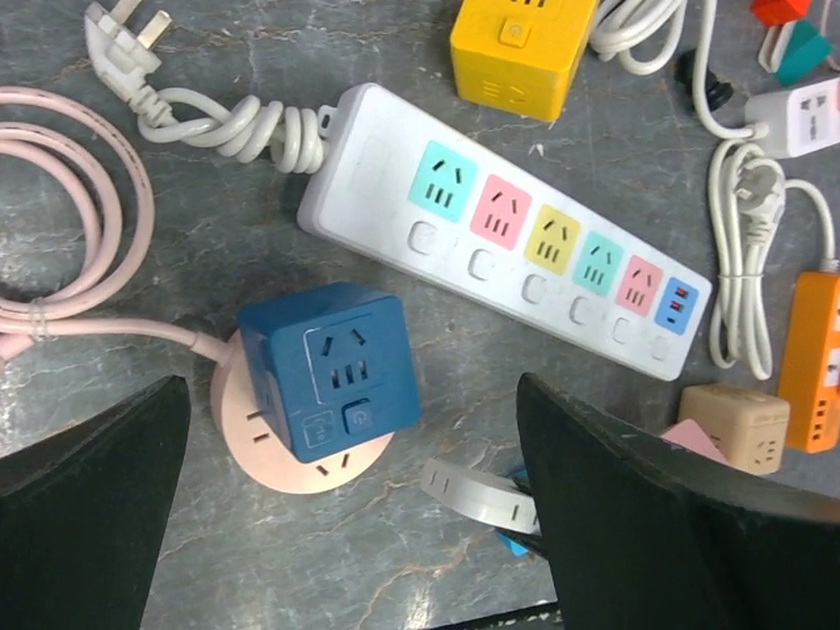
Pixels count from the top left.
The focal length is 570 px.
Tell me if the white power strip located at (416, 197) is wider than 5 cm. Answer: Yes
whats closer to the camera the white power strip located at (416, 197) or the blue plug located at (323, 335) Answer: The blue plug
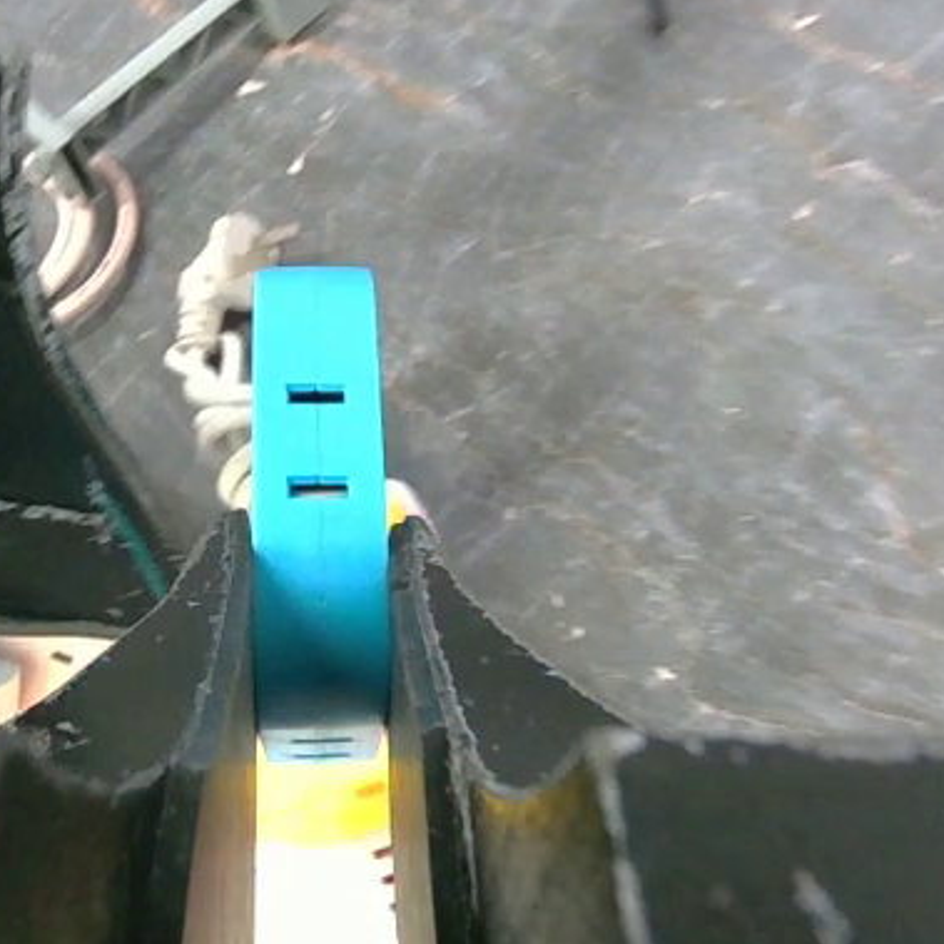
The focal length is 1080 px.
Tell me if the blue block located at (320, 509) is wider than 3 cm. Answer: No
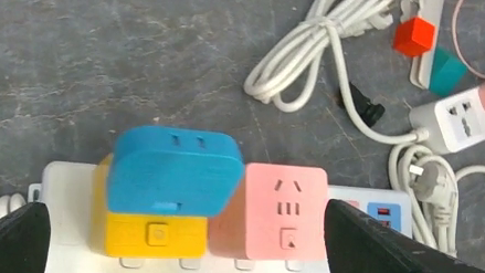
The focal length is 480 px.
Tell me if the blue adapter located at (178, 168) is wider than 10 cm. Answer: No
